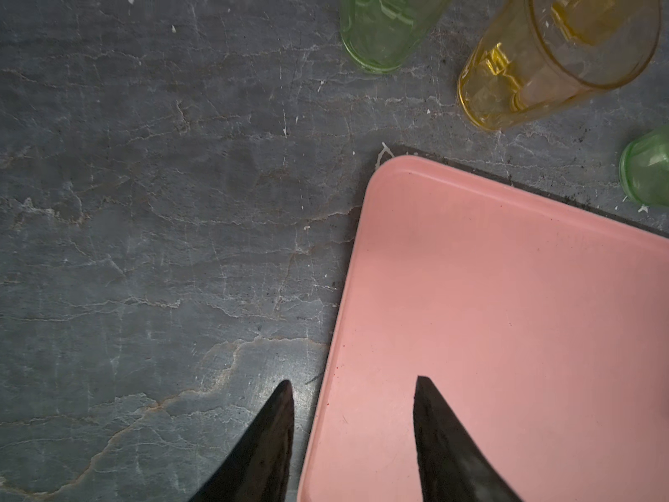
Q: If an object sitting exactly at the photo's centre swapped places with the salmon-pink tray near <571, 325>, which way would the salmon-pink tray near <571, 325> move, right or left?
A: left
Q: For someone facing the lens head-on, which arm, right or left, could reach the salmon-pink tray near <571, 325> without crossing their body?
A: left
